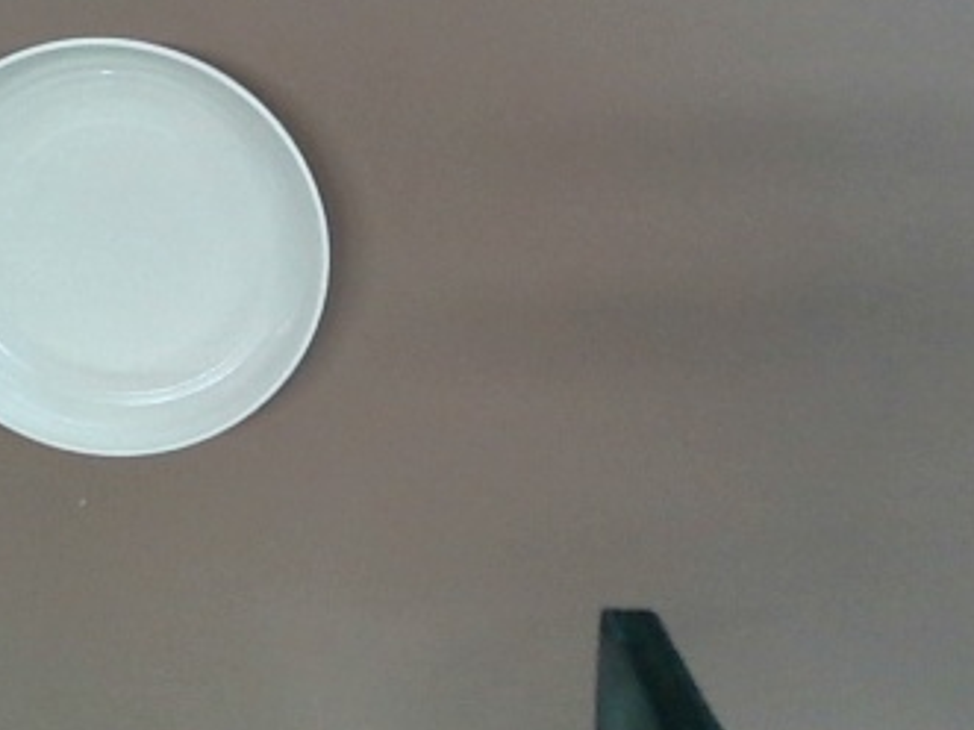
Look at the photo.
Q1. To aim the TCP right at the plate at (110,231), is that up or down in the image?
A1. Up, in its own frame.

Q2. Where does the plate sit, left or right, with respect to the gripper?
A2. Left, judging by the image.

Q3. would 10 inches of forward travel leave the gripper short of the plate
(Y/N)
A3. Y

